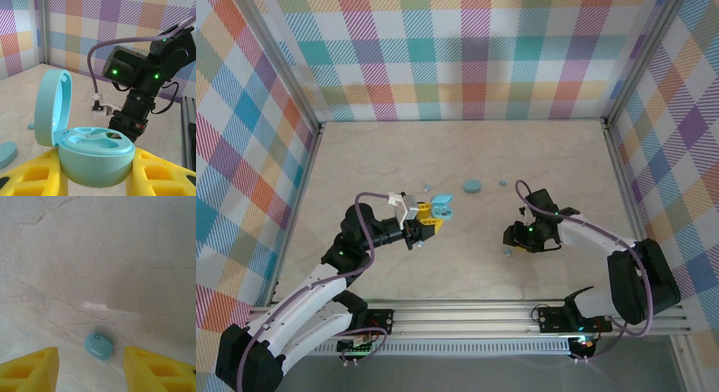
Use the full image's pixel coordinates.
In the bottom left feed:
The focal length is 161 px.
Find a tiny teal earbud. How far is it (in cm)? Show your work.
Location: (98, 346)
Edge pixels: (86, 337), (111, 355)
Apparent span = √((111 − 86)² + (355 − 337)²) = 31 px
True span ≈ 2.2 cm
Distance = focal length × true span ÷ apparent span = 161 × 2.2 ÷ 31 = 11.4 cm
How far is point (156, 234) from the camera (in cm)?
8.0
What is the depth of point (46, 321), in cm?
14.8
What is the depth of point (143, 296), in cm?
9.4
